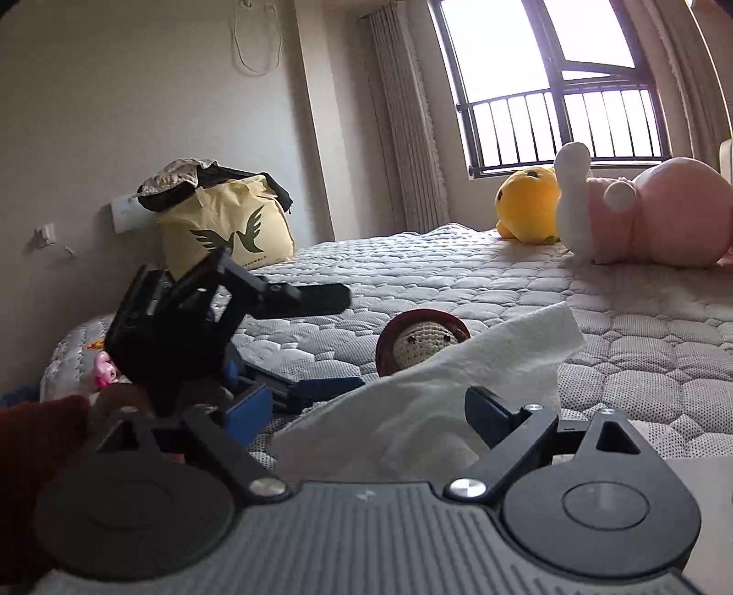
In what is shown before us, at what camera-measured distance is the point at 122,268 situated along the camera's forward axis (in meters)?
1.199

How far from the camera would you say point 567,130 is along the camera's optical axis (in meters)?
1.559

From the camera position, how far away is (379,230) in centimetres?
227.0

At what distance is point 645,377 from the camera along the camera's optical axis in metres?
0.202

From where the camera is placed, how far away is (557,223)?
583 millimetres

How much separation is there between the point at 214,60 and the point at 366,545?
203.8 centimetres

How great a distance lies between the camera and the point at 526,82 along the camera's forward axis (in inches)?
64.06

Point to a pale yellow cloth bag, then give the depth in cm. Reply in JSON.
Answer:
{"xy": [229, 224], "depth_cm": 112.2}

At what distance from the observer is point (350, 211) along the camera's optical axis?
2.035 m

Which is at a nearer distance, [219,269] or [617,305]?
[219,269]

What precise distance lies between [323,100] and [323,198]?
0.637 meters

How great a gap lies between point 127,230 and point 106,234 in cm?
10.6

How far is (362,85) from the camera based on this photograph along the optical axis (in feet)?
6.751

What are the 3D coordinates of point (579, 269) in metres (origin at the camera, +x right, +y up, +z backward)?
(0.383, 0.068, -0.523)

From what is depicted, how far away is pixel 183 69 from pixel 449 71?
5.513 feet

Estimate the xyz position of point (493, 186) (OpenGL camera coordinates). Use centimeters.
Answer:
(80.9, 76.5, -196.9)

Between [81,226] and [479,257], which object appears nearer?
[479,257]

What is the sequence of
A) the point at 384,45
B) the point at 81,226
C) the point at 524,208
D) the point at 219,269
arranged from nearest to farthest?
1. the point at 219,269
2. the point at 524,208
3. the point at 81,226
4. the point at 384,45
